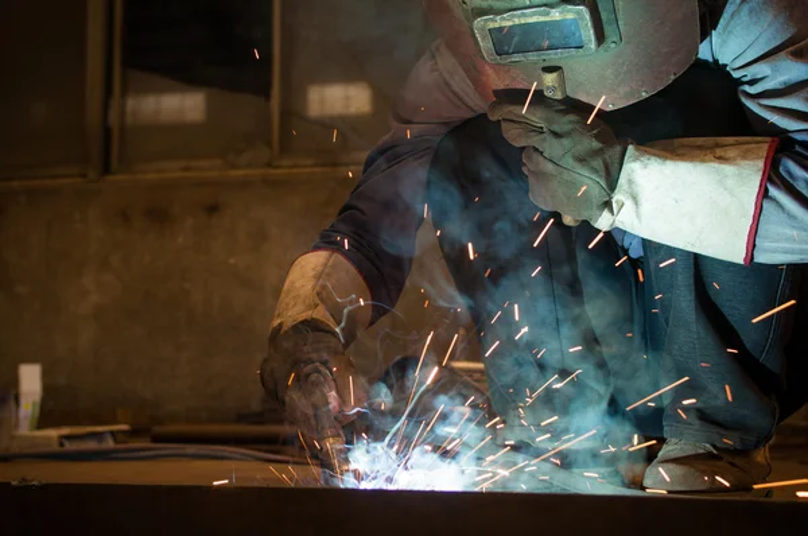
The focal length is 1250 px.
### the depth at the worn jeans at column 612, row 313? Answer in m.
approx. 1.7 meters

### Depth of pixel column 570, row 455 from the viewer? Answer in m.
approx. 1.7 meters

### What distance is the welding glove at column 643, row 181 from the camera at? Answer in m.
approx. 1.5 meters

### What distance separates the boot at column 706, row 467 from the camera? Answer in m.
approx. 1.5 meters

